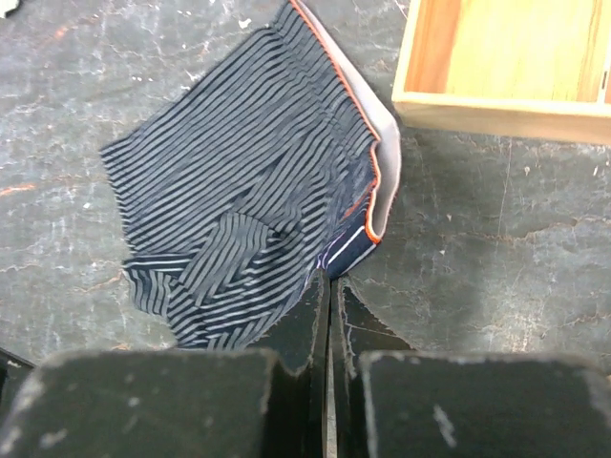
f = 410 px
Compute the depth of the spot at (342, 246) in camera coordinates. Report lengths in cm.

13.4 centimetres.

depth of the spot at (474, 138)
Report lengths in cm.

About 27.4 centimetres from the camera.

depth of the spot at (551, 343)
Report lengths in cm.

It's about 24.1 centimetres away.

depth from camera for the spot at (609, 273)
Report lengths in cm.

That's 23.3 centimetres.

